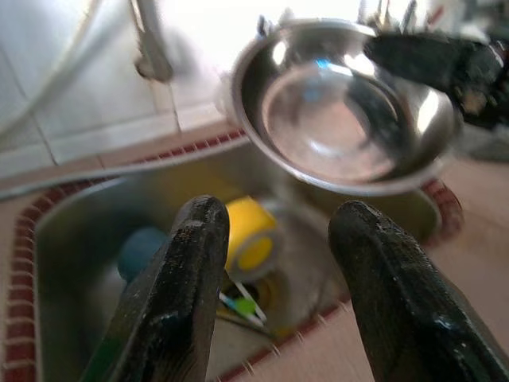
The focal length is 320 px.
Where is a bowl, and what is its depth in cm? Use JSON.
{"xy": [354, 129], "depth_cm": 24.6}
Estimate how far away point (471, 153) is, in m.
0.39
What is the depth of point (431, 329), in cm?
5.6
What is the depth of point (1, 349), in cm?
21.7
